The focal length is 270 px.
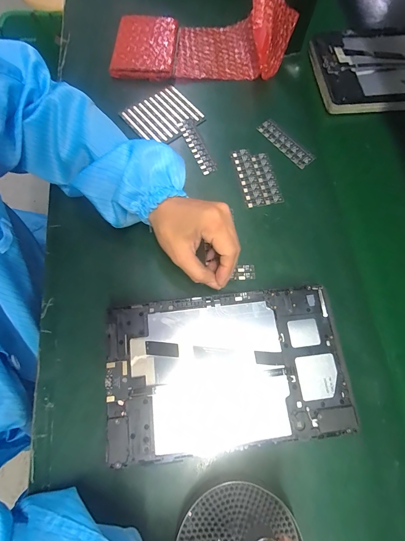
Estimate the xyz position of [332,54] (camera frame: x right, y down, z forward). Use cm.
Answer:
(20.9, -34.7, 43.0)

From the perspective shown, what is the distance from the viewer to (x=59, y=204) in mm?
351

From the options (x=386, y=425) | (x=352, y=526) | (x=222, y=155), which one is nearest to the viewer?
(x=352, y=526)

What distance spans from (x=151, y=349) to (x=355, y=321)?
0.241 metres

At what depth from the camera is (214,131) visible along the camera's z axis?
400mm

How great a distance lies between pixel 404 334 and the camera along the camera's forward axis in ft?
1.059

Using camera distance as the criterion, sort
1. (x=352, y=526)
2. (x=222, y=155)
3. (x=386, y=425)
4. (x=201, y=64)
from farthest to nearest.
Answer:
(x=201, y=64) → (x=222, y=155) → (x=386, y=425) → (x=352, y=526)

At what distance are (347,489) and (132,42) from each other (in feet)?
2.145

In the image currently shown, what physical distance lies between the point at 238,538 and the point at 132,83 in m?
0.587

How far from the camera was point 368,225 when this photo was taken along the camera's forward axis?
0.361 m

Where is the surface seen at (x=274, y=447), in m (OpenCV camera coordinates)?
(0.074, 0.182, 0.275)

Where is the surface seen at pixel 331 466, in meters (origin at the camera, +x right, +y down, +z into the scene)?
(0.132, 0.199, 0.273)

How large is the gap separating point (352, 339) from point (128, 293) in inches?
10.76

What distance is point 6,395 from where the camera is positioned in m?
0.264

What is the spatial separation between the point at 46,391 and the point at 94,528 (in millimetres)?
133

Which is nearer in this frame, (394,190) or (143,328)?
(143,328)

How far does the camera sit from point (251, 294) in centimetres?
29.8

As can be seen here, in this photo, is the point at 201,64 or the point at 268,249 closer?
the point at 268,249

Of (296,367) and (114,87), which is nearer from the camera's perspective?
(296,367)

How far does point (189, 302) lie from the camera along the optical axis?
29.4 centimetres

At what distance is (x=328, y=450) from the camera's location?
10.93 inches

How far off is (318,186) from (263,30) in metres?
0.228

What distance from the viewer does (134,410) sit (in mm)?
258
